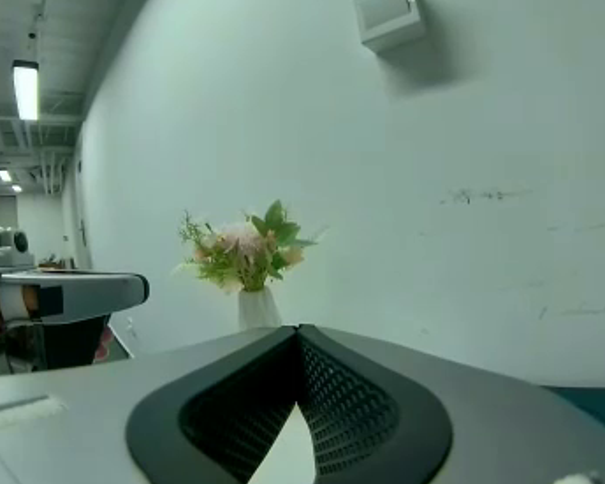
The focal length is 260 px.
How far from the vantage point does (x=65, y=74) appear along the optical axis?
5.748 ft

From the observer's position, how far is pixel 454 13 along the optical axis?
0.781 ft

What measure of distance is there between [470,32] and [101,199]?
2270 millimetres

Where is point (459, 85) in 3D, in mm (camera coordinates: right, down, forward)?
(200, -189, 266)

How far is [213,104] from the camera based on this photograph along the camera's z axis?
590 mm

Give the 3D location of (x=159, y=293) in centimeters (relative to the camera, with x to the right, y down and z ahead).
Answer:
(-60.2, 22.9, 105.4)

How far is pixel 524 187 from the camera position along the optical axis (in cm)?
25.0

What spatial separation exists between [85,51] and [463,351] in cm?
298.2

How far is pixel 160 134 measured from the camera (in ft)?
2.71

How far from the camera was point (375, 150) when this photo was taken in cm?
36.1

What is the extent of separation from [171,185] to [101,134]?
1401 mm

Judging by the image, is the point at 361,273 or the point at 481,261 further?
the point at 361,273

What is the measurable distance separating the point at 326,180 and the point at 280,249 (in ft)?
0.48

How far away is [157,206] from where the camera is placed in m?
0.92

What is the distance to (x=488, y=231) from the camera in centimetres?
28.8

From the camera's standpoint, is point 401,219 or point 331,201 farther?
point 331,201

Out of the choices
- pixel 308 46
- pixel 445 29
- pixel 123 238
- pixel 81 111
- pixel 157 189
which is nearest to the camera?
pixel 445 29

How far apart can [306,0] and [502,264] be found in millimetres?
535

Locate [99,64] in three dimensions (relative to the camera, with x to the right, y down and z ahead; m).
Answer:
(-1.786, -1.467, 1.632)

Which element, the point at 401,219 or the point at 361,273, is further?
the point at 361,273

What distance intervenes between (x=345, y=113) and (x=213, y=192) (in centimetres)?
40.5

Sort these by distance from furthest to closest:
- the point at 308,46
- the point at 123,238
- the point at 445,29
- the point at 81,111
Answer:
the point at 81,111
the point at 123,238
the point at 308,46
the point at 445,29

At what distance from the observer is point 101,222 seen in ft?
5.94
